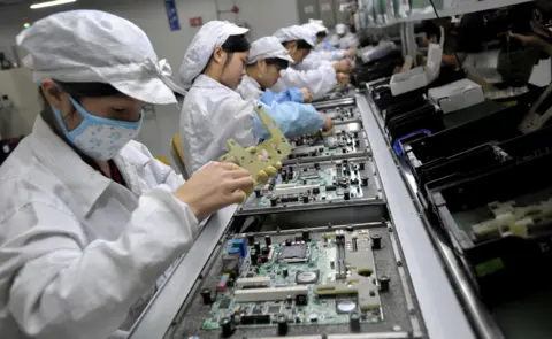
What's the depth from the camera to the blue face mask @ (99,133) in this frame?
95.3 cm
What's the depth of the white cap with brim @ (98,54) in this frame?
87.9 cm
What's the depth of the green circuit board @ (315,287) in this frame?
91.6 cm
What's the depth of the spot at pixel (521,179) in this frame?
97.8 cm
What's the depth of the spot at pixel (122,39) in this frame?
89.3 cm
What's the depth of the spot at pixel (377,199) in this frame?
123.0 cm
